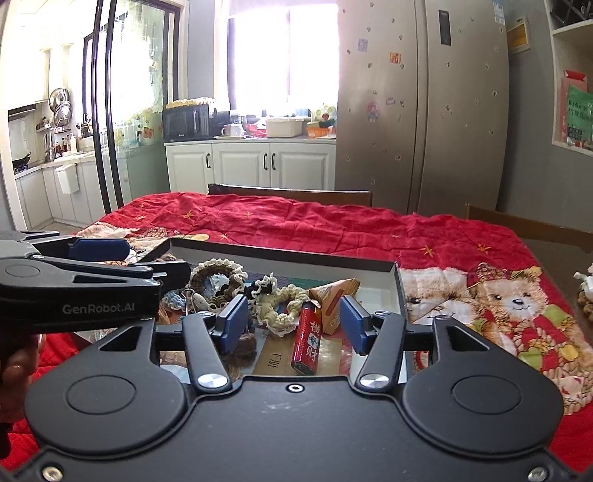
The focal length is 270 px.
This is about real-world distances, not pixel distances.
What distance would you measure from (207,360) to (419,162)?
4.568 feet

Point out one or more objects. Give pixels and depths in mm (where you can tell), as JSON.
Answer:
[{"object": "cream braided scrunchie", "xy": [276, 306], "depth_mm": 278}, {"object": "red tube", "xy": [306, 343], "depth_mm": 229}, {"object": "tan triangular snack packet", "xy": [335, 297]}, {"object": "shallow black-rimmed box", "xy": [398, 286], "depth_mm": 284}]

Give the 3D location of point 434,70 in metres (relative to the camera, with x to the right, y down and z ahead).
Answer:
(0.671, -0.782, 1.034)

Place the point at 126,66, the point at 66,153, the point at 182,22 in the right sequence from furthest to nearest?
the point at 66,153
the point at 182,22
the point at 126,66

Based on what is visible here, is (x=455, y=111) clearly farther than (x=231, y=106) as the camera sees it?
No

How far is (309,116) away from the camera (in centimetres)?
193.9

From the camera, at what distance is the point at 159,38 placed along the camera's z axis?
1739 millimetres

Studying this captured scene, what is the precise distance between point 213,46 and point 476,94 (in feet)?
6.709

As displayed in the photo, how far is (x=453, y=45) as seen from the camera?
94.5 cm

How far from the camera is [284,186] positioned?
1857 mm

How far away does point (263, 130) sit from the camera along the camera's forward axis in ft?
6.232

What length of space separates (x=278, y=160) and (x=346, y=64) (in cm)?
82.1

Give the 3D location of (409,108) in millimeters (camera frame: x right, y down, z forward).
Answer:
(552, -600, 1150)

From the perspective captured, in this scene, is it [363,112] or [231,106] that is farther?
[231,106]

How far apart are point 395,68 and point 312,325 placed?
129.2cm

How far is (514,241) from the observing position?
0.428 metres

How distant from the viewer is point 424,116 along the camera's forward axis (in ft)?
3.760

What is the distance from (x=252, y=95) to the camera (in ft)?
6.925
